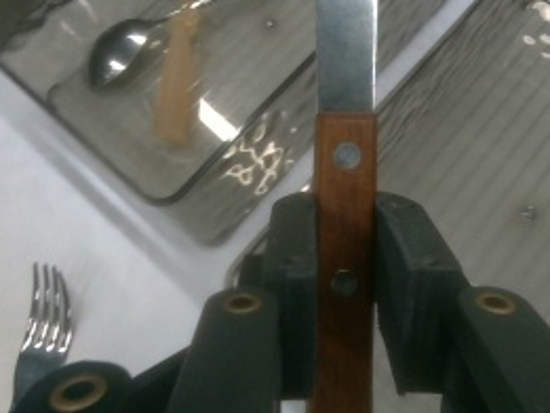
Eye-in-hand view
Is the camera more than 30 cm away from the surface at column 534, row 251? No
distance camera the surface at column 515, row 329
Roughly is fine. 6 cm
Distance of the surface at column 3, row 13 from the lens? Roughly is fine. 23 cm
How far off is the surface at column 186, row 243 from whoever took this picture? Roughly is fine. 25 cm
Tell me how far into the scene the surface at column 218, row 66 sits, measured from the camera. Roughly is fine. 28 cm
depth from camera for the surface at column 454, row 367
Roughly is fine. 7 cm
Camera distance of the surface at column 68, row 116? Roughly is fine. 28 cm
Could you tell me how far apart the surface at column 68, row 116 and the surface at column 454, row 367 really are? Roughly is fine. 27 cm
